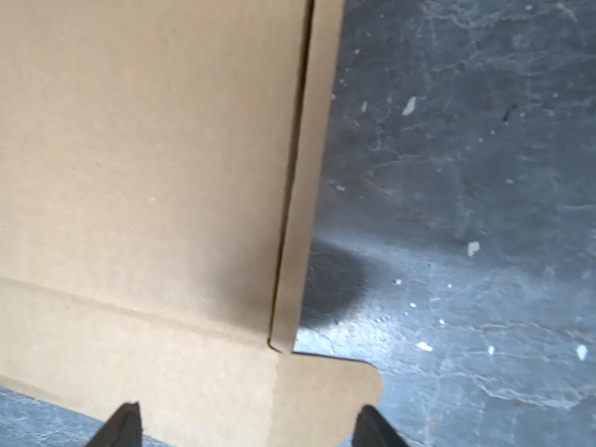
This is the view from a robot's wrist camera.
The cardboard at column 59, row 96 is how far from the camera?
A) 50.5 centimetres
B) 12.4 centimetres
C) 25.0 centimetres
B) 12.4 centimetres
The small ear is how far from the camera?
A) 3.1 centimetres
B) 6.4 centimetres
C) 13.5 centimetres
C) 13.5 centimetres
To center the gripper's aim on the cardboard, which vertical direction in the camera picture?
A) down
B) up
B) up
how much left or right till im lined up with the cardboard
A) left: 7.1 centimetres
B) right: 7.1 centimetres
A) left: 7.1 centimetres
